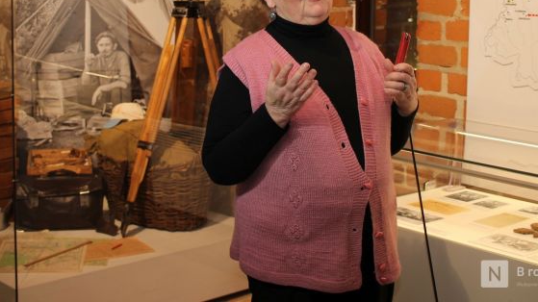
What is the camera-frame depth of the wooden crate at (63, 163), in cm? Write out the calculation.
Opposite edges: (27, 162), (92, 162)
Physical span across the line of sight ≈ 22.4 cm
Apparent span = 92 - 27 = 65 px
Focal length ≈ 900 px
Distance from the camera = focal length × physical span / apparent span = 900 × 22.4 / 65 = 310.2 cm
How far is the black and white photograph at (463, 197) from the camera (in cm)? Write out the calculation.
Opposite edges: (445, 196), (486, 196)
Physical span across the line of sight ≈ 12.8 cm
Apparent span = 486 - 445 = 41 px
Distance from the camera = focal length × physical span / apparent span = 900 × 12.8 / 41 = 281.0 cm
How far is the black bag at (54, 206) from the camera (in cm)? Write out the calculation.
Opposite edges: (15, 204), (103, 201)
Physical span across the line of sight ≈ 30.3 cm
Apparent span = √((103 - 15)² + (204 - 201)²) = 88 px
Distance from the camera = focal length × physical span / apparent span = 900 × 30.3 / 88 = 309.9 cm
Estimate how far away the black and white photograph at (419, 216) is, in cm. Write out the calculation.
Opposite edges: (397, 209), (440, 219)
Physical span across the line of sight ≈ 14.0 cm
Apparent span = √((440 - 397)² + (219 - 209)²) = 44 px
Distance from the camera = focal length × physical span / apparent span = 900 × 14.0 / 44 = 286.4 cm
